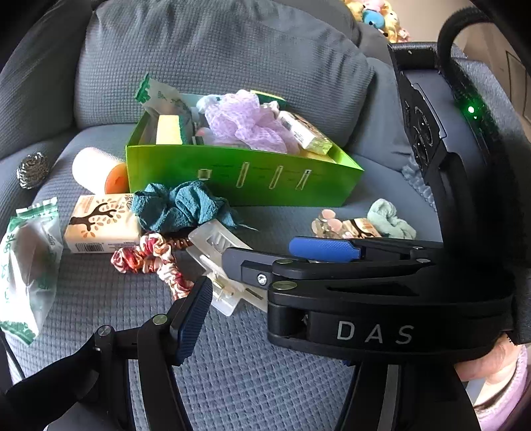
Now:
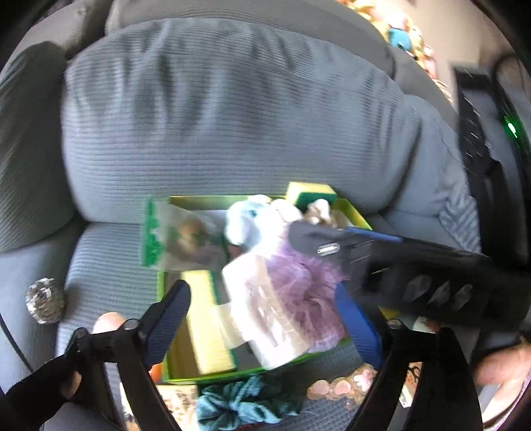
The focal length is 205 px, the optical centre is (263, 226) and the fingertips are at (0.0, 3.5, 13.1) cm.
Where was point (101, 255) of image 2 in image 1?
[90, 140]
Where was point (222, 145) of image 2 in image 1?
[202, 57]
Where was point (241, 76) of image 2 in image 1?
[222, 20]
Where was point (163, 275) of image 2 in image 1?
[146, 113]
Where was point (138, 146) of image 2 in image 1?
[143, 54]
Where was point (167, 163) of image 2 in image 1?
[161, 65]
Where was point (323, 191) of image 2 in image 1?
[274, 97]
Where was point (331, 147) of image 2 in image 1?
[285, 71]
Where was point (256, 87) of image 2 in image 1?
[232, 27]
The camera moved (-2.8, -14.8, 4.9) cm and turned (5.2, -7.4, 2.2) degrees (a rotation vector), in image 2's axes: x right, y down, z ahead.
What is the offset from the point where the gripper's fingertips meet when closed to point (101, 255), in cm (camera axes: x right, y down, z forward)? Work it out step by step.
In image 1: (90, 140)
Lens distortion: too large to triangulate
Depth ≈ 22.0 cm
Right of the camera ≈ -22.7 cm
Down from the camera ≈ 4.1 cm
Offset = (right, down, depth) - fingertips = (-22.7, 4.1, 22.0) - (0.0, 3.5, 13.1) = (-22.7, 0.6, 8.9) cm
Is that point where the fingertips would close? no
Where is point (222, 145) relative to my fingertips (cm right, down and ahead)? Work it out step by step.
In image 1: (202, 57)
Lens distortion: too large to triangulate
Depth ≈ 21.4 cm
Right of the camera ≈ -4.6 cm
Down from the camera ≈ -9.1 cm
Offset = (right, down, depth) - fingertips = (-4.6, -9.1, 21.4) - (0.0, 3.5, 13.1) = (-4.6, -12.6, 8.3) cm
Is that point where the fingertips would close? no
